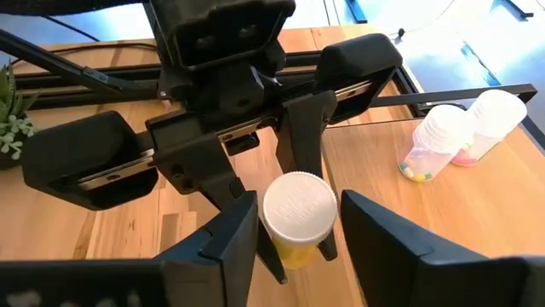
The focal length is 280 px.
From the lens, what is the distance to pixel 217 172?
13.6 cm

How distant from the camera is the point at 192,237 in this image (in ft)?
0.220

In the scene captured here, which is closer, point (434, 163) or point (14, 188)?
point (434, 163)

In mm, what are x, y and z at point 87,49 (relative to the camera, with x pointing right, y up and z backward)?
(-383, 207, -545)

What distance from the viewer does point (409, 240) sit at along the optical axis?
65 millimetres

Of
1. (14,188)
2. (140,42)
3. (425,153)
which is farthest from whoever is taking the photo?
(140,42)

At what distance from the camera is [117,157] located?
0.407 feet

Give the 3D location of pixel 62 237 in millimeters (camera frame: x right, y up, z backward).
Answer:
(-272, -106, -343)

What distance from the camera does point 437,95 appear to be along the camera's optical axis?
246mm

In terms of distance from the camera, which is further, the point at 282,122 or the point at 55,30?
the point at 55,30

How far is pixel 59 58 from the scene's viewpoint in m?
0.404

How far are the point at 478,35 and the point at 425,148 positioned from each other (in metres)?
2.560

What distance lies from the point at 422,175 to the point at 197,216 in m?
0.271

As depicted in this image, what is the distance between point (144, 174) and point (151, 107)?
0.360 m

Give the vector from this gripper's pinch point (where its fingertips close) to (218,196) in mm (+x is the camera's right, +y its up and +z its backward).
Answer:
(-41, -3, -29)

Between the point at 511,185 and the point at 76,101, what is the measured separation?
1.969 feet

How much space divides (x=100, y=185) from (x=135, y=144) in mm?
36

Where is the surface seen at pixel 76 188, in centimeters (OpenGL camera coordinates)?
(-9.5, -1.6, -12.8)

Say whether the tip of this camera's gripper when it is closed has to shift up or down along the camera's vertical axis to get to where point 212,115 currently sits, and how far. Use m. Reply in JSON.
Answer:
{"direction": "up", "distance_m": 0.038}

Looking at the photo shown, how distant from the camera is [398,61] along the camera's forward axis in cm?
16.0

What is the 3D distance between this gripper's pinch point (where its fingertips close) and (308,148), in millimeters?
43

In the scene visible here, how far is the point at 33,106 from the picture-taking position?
1.480 ft

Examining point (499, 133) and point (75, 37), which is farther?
point (75, 37)

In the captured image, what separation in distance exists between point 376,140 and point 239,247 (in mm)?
214

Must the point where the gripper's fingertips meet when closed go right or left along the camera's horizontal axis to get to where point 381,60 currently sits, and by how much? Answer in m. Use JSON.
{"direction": "right", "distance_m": 0.048}

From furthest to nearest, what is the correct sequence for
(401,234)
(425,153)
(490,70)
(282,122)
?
(490,70) → (425,153) → (282,122) → (401,234)

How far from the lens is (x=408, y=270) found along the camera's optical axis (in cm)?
6.2
